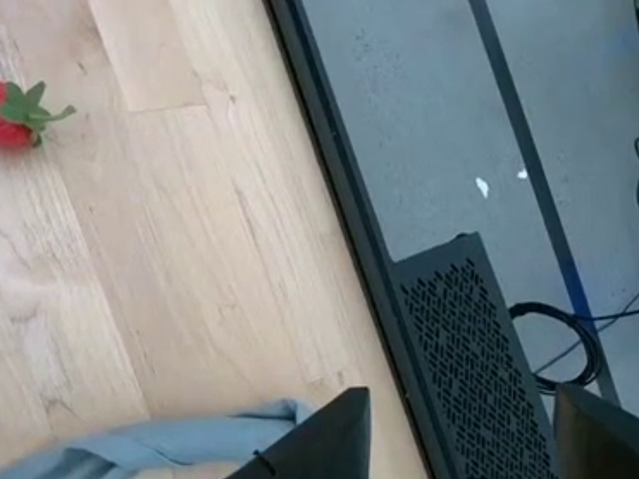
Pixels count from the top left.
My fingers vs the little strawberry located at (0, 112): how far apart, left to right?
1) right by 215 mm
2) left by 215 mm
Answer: 2)
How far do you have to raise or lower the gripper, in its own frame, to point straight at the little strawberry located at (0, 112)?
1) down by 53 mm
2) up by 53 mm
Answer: 2)
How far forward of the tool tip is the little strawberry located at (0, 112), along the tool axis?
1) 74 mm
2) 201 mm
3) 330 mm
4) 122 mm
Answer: 2)
